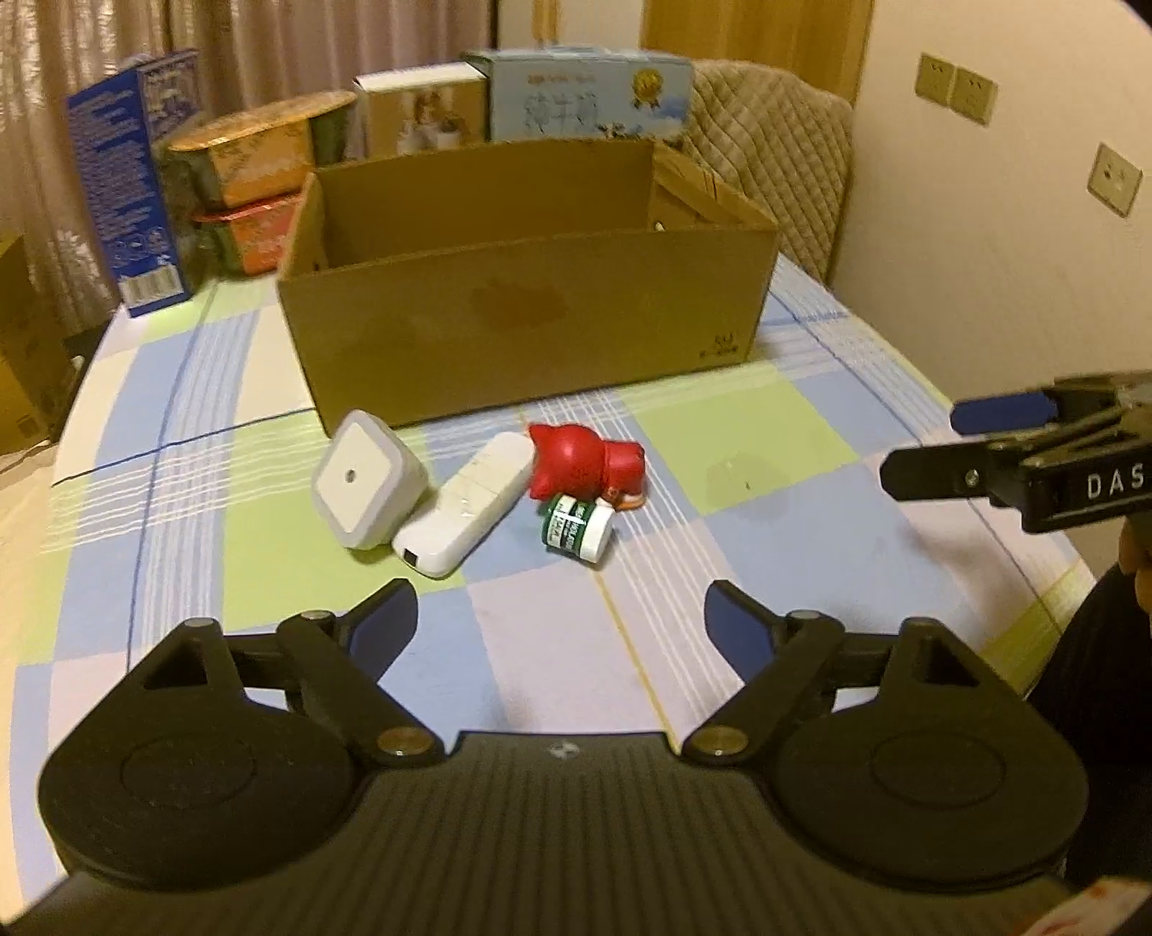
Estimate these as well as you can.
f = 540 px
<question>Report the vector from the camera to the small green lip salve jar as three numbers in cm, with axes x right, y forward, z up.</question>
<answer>(0.7, 27.9, -3.7)</answer>
